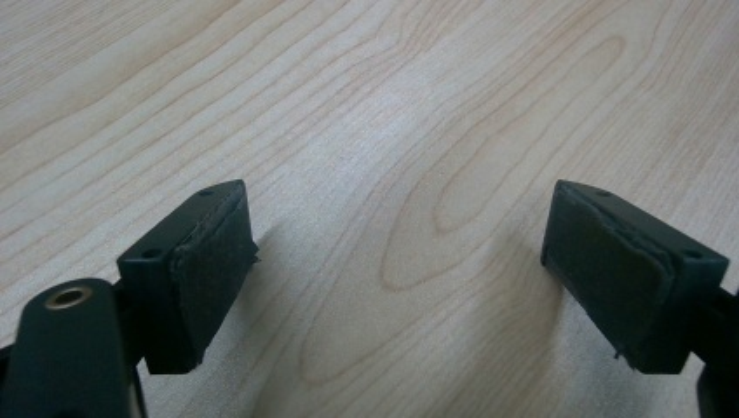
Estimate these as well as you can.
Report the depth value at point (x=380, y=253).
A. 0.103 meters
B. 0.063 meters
A
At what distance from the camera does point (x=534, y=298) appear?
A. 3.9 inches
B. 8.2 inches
A
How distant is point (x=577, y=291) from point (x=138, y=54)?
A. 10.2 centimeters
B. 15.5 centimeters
B
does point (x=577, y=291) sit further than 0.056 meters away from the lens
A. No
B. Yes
B
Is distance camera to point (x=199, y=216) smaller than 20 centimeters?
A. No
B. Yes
B
